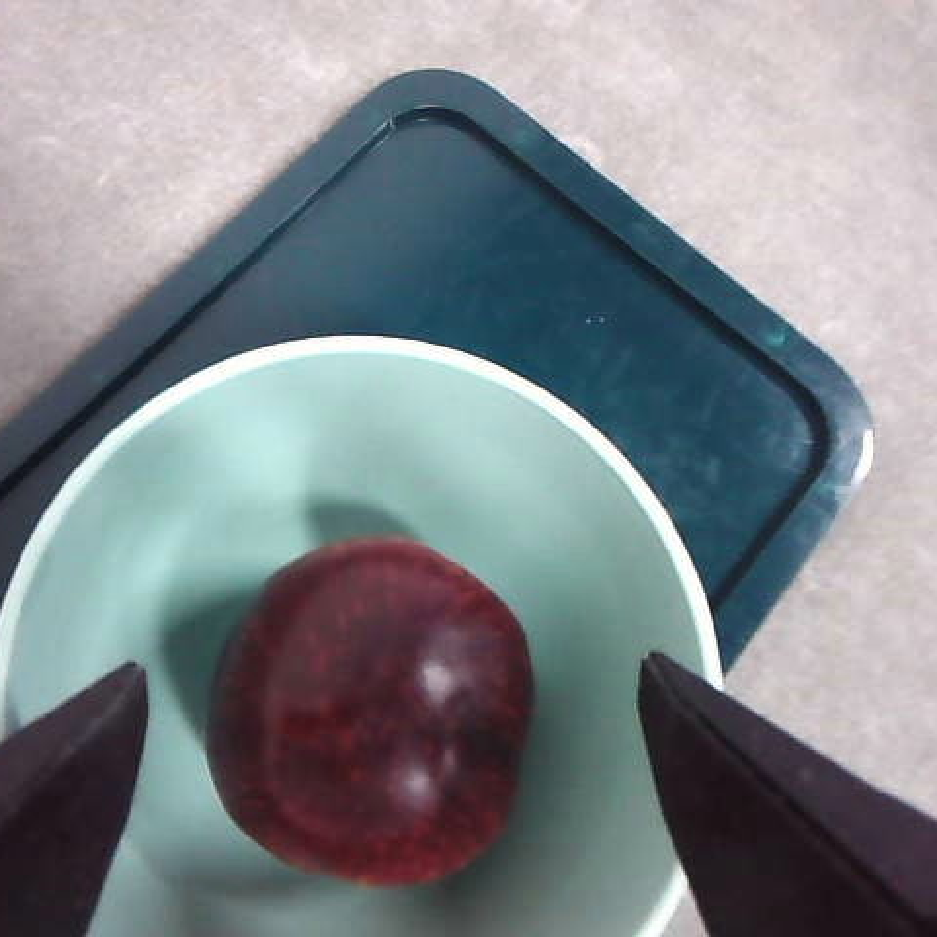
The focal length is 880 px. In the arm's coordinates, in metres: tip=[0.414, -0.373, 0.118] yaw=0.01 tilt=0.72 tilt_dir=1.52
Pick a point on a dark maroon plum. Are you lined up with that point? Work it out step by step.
Dark maroon plum: pixel (373, 713)
Spot straight below the gripper: (395, 704)
Error right in the image ≈ -0.003 m
Error up in the image ≈ -0.001 m
Image right, in the arm's axes = (cos(yaw), sin(yaw)) = (cos(0.01), sin(0.01)) = (1.000, 0.010)
Image up, in the arm's axes = (-sin(yaw), cos(yaw)) = (-0.010, 1.000)
Move = error right · image right + error up · image up = -0.003 · (1.000, 0.010) + (-0.001) · (-0.010, 1.000) = (-0.003, -0.001) m
Goal = tip + move = (0.414, -0.373) + (-0.003, -0.001) = (0.411, -0.374) m
Distance to move = √((-0.003)² + (-0.001)²) = 0.003 m
Lined up (within 0.02 m)? 0.003 < 0.02, so yes
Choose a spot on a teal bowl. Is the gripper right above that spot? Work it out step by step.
Teal bowl: pixel (151, 508)
Spot straight below the gripper: (395, 704)
Error right in the image ≈ -0.050 m
Error up in the image ≈ 0.041 m
Image right, in the arm's axes = (cos(yaw), sin(yaw)) = (cos(0.01), sin(0.01)) = (1.000, 0.010)
Image up, in the arm's axes = (-sin(yaw), cos(yaw)) = (-0.010, 1.000)
Move = error right · image right + error up · image up = -0.050 · (1.000, 0.010) + 0.041 · (-0.010, 1.000) = (-0.050, 0.041) m
Goal = tip + move = (0.414, -0.373) + (-0.050, 0.041) = (0.364, -0.332) m
Distance to move = √((-0.050)² + 0.041²) = 0.065 m
Lined up (within 0.02 m)? 0.065 ≥ 0.02, so no
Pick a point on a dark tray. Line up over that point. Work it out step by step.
Dark tray: pixel (578, 274)
Spot straight below the gripper: (395, 704)
Error right in the image ≈ 0.053 m
Error up in the image ≈ 0.119 m
Image right, in the arm's axes = (cos(yaw), sin(yaw)) = (cos(0.01), sin(0.01)) = (1.000, 0.010)
Image up, in the arm's axes = (-sin(yaw), cos(yaw)) = (-0.010, 1.000)
Move = error right · image right + error up · image up = 0.053 · (1.000, 0.010) + 0.119 · (-0.010, 1.000) = (0.052, 0.120) m
Goal = tip + move = (0.414, -0.373) + (0.052, 0.120) = (0.466, -0.253) m
Distance to move = √(0.052² + 0.120²) = 0.131 m
Lined up to begin with (within 0.02 m)? 0.131 ≥ 0.02, so no
